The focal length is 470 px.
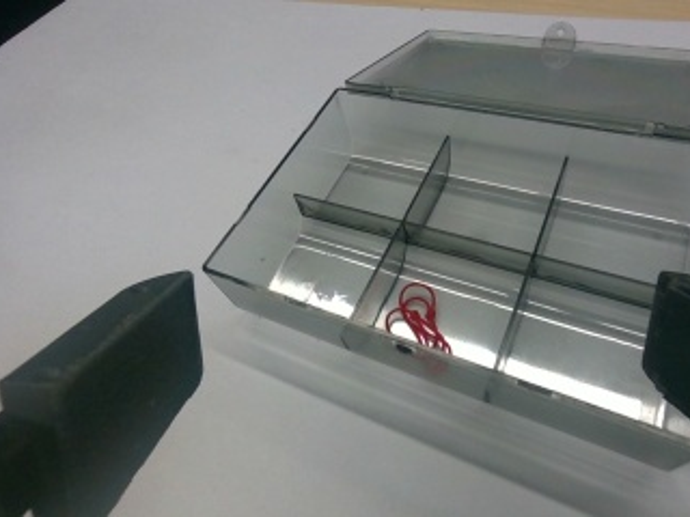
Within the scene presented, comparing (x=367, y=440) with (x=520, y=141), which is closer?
(x=367, y=440)

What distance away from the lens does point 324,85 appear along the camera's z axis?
0.329 metres

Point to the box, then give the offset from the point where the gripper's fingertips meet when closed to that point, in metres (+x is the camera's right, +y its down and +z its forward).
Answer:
[277, 231], offset (-0.049, -0.020, 0.120)

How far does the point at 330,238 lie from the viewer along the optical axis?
0.802 ft

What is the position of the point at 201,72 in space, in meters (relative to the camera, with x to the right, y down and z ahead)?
(-0.112, -0.147, 0.376)

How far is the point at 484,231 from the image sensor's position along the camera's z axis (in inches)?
8.89

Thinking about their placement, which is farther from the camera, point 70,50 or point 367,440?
point 70,50

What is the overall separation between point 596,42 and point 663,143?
0.144 meters

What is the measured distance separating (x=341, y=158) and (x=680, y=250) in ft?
0.567

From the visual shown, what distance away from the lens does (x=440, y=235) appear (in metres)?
0.208

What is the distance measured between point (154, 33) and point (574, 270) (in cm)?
42.2

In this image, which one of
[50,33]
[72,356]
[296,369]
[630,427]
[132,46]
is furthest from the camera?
[50,33]

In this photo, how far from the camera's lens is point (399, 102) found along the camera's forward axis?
0.775ft

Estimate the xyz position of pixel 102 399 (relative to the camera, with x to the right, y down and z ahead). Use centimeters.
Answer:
(-3.3, 1.9, 6.5)

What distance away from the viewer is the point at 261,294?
0.601 feet

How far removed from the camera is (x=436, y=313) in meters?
0.206

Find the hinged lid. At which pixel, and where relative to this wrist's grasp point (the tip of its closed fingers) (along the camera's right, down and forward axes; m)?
(568, 82), offset (0.117, -0.111, 0.158)

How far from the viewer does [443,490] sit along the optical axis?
167 millimetres

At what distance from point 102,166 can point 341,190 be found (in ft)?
0.588
